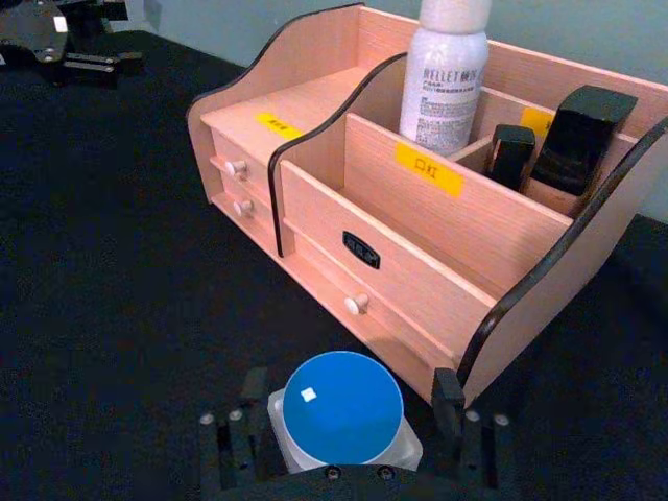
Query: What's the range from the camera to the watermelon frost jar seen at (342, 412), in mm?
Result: 175 millimeters
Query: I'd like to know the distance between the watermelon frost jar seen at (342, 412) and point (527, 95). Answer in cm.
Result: 25.1 centimeters
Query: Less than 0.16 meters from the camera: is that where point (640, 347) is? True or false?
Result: False
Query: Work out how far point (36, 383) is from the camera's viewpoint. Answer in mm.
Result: 250 millimeters
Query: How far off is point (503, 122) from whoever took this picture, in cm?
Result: 25.7 centimeters
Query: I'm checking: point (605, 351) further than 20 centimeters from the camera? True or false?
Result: True
